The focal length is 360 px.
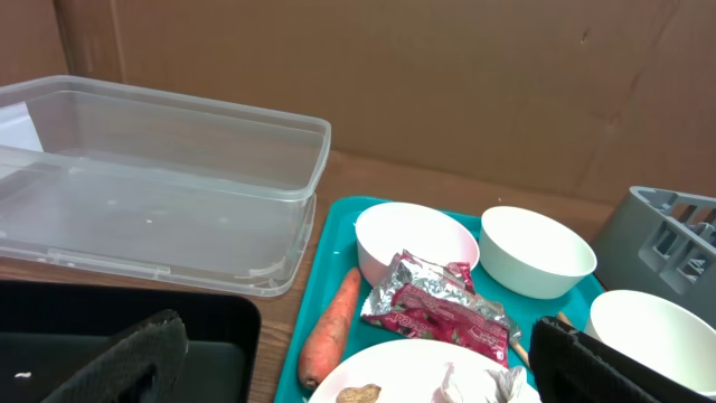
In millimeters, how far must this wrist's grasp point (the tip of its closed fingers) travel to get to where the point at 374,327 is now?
222

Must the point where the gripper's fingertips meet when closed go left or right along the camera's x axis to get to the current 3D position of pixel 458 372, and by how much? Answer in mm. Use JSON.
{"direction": "right", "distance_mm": 75}

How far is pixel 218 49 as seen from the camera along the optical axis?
0.569 metres

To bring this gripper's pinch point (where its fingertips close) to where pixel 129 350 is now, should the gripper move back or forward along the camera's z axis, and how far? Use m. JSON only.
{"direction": "back", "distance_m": 0.022}

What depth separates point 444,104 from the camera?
0.569 meters

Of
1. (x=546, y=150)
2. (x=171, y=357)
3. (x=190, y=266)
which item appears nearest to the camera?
(x=171, y=357)

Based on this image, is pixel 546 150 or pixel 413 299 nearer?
pixel 413 299

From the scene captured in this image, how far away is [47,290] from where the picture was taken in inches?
9.38

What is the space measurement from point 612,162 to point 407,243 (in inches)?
16.69

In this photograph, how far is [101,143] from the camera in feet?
1.481

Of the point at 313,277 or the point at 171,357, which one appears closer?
the point at 171,357

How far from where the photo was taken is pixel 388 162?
2.027 ft

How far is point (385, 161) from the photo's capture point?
0.621 meters

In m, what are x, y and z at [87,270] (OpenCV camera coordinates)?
(-0.231, 0.058, 0.307)

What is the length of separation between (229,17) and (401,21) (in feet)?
0.842

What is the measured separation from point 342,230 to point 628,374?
0.360 metres

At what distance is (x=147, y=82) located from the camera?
2.001 ft

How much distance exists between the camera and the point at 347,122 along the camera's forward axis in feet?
1.971

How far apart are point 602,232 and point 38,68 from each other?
33.70 inches

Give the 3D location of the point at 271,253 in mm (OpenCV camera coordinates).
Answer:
(-73, 43, 305)

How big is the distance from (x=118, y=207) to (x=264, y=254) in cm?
11.9

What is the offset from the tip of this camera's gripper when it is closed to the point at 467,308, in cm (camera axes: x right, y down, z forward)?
(8.1, 4.5, 17.2)

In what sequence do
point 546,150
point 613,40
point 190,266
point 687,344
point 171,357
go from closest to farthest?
1. point 171,357
2. point 687,344
3. point 190,266
4. point 613,40
5. point 546,150

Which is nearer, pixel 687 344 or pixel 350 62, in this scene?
pixel 687 344

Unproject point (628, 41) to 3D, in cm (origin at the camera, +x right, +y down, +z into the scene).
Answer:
(37.5, -22.3, 50.0)

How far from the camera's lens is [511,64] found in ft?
1.739

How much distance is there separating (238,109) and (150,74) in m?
0.306
